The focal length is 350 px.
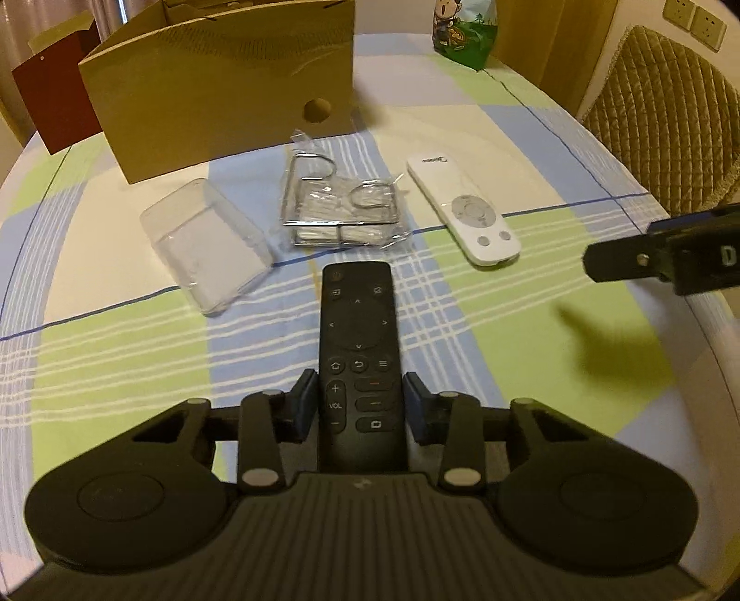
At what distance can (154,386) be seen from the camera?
0.521 ft

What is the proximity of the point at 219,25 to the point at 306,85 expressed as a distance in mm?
86

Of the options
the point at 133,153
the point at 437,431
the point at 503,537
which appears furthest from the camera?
the point at 133,153

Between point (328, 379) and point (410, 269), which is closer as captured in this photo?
point (328, 379)

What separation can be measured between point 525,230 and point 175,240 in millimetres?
249

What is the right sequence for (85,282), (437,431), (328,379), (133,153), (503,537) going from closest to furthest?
(503,537) → (437,431) → (328,379) → (85,282) → (133,153)

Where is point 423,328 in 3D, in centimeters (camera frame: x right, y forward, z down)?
(3.3, 18.5, 1.8)

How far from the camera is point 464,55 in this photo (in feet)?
1.27

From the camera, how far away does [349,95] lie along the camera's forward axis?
0.814 feet

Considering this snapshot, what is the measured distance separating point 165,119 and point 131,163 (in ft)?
0.17

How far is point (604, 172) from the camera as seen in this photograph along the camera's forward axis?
0.29 metres

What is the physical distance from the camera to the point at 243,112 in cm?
23.2

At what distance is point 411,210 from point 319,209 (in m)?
0.06

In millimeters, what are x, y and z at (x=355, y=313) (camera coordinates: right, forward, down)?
(-3, 169, 9)

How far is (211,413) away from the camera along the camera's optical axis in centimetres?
9.0

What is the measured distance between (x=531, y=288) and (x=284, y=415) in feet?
0.56

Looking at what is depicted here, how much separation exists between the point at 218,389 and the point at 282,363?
0.121ft

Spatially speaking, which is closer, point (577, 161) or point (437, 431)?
point (437, 431)

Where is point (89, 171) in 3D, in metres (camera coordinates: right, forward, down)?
(-0.286, 0.259, -0.130)

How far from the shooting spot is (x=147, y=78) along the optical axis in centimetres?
17.4

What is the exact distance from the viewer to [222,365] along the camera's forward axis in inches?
6.66

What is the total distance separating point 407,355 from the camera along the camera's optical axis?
0.581 ft
